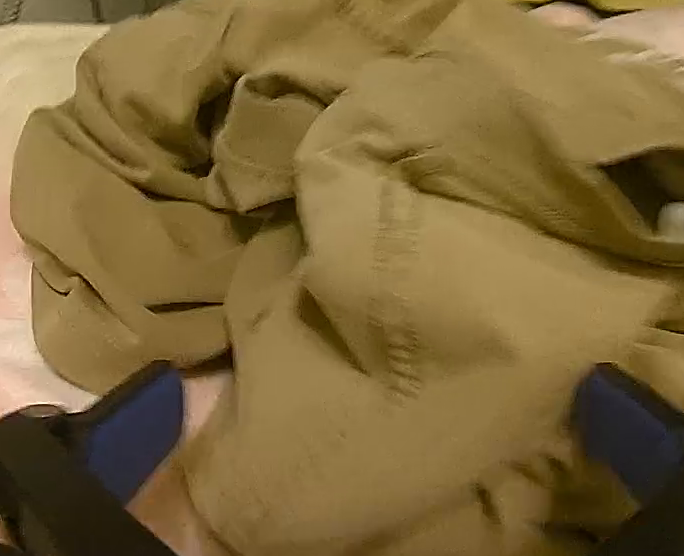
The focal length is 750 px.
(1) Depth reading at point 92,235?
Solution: 8.7 in
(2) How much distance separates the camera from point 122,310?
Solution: 8.2 in
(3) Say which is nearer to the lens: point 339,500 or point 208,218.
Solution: point 339,500
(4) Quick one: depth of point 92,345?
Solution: 8.1 in
